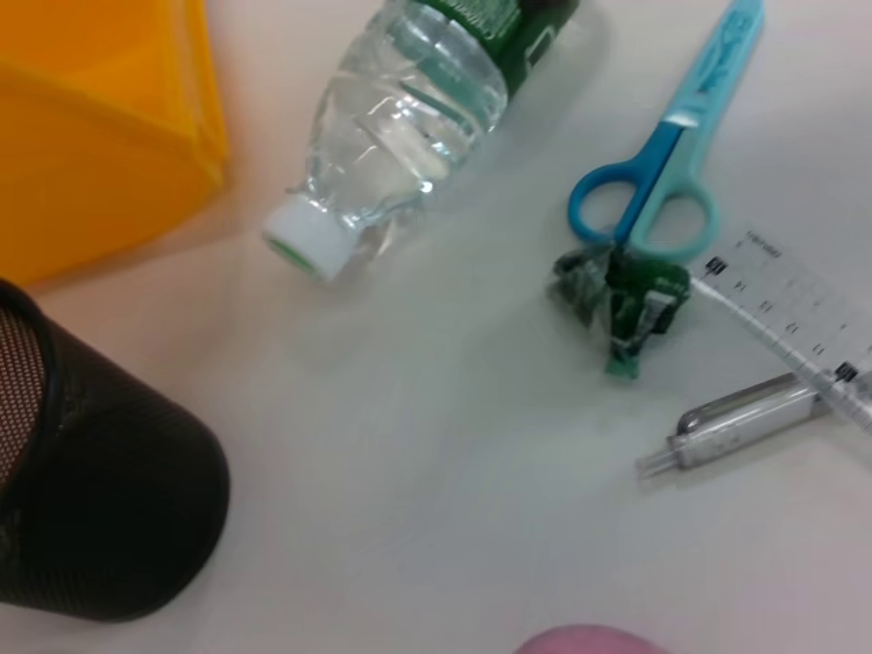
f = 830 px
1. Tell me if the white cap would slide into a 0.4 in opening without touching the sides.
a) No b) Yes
a) No
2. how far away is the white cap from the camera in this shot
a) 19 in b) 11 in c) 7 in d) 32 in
b) 11 in
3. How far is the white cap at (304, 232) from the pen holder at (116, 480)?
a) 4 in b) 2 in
a) 4 in
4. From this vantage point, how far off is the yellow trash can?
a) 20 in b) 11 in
b) 11 in
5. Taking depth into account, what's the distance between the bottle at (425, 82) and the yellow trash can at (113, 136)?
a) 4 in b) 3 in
a) 4 in
